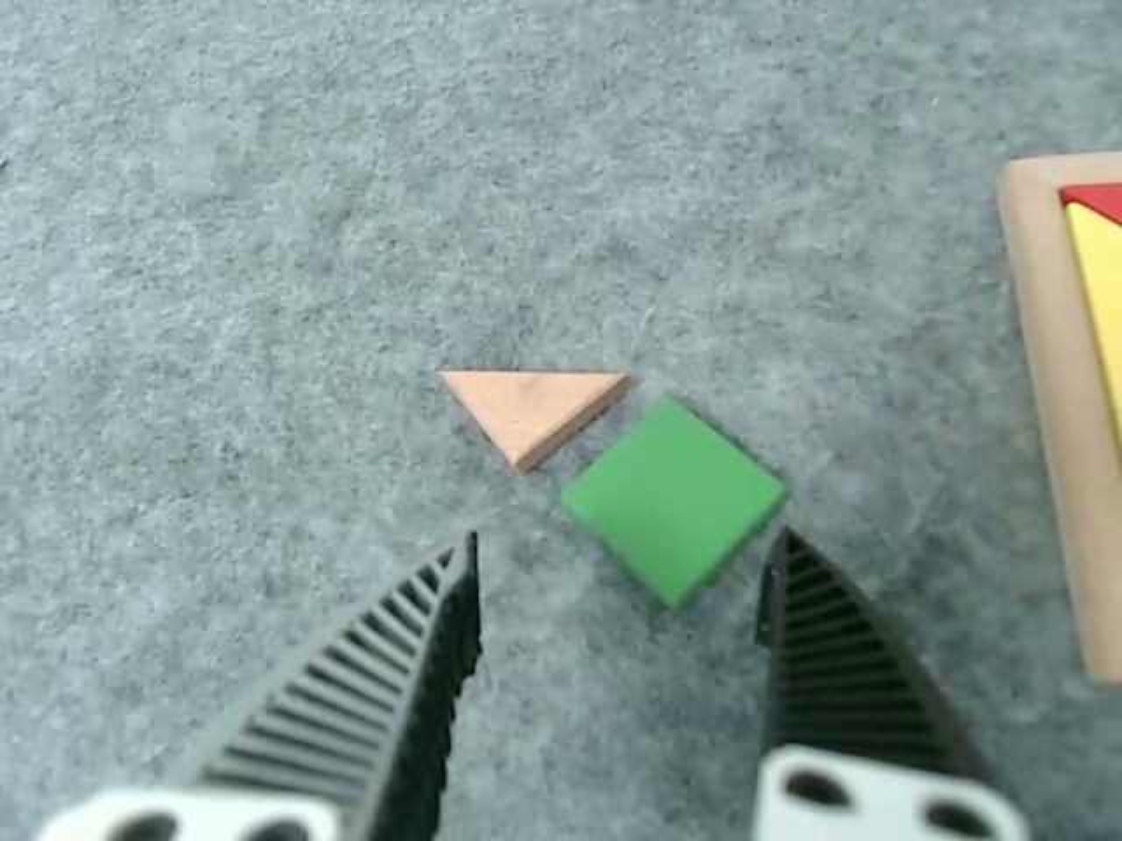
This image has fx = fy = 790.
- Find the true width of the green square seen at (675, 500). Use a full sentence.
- The width across the green square seen at (675, 500) works out to 0.034 metres.
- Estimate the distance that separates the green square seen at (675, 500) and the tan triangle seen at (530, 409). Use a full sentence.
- The actual distance between the green square seen at (675, 500) and the tan triangle seen at (530, 409) is close to 0.043 metres.
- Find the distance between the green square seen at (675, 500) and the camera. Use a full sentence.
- Along the camera's viewing axis, the green square seen at (675, 500) is 0.165 metres out.
